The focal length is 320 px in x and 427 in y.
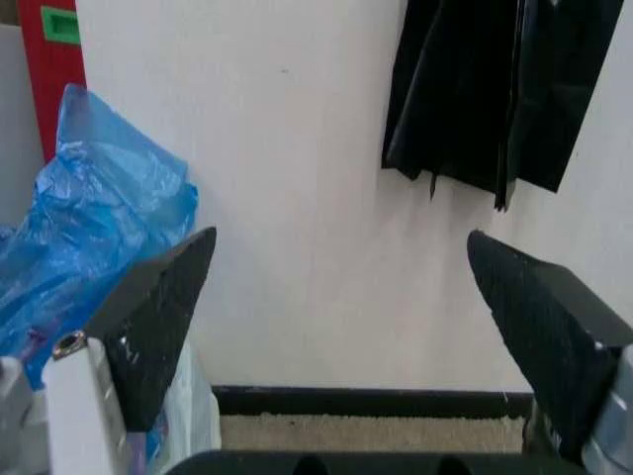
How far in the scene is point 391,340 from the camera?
0.625 meters

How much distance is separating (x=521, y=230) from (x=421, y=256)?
18.5 cm

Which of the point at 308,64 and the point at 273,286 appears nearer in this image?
the point at 308,64

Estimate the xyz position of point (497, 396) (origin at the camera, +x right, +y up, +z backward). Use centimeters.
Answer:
(39.9, -25.2, -68.9)

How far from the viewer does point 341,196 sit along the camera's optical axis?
523 mm

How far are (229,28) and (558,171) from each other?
50.7 cm

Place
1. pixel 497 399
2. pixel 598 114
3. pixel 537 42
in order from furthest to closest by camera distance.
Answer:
pixel 497 399 → pixel 598 114 → pixel 537 42

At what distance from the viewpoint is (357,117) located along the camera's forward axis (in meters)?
0.484

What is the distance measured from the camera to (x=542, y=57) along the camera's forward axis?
17.17 inches

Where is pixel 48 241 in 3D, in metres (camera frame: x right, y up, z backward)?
(-0.295, 0.000, -0.349)

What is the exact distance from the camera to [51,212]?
36.1 cm

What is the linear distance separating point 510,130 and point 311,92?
0.272m

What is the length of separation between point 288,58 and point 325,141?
104mm

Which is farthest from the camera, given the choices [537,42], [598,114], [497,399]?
[497,399]

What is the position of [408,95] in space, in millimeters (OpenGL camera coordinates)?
(131, 151, -436)

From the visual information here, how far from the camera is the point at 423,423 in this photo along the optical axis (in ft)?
2.205

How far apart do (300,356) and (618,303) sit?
0.644 meters

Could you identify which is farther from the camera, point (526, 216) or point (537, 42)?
point (526, 216)

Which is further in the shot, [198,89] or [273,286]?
[273,286]

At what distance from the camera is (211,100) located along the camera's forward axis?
0.459 m

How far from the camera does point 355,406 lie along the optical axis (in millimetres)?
664

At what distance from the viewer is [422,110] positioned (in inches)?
17.83

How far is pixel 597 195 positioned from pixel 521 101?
26.4 centimetres
